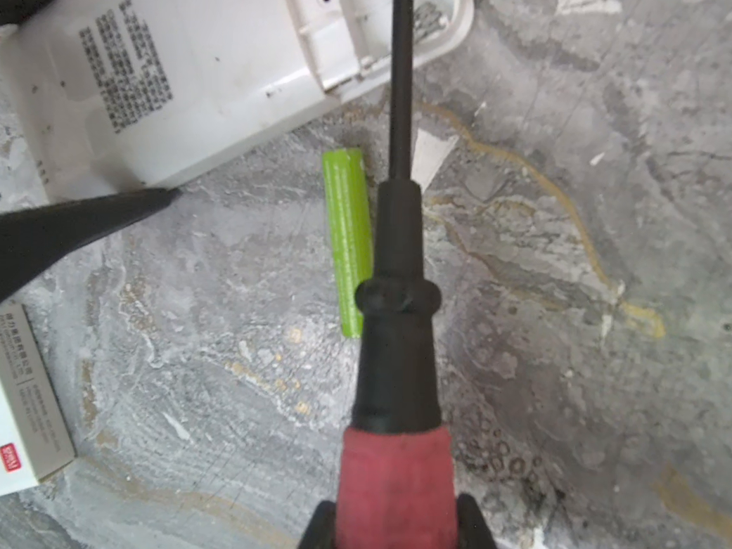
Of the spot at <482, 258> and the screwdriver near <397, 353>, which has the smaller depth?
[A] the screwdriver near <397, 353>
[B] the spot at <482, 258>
[A]
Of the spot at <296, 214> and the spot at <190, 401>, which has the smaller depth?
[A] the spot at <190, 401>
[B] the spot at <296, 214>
[B]
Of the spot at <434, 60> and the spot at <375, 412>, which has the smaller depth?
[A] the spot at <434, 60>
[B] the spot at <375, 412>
[B]
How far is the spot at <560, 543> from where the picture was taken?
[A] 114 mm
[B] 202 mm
[A]
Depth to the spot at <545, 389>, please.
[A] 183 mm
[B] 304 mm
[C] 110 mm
[C]
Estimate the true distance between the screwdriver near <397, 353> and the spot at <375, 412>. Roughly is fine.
10 mm
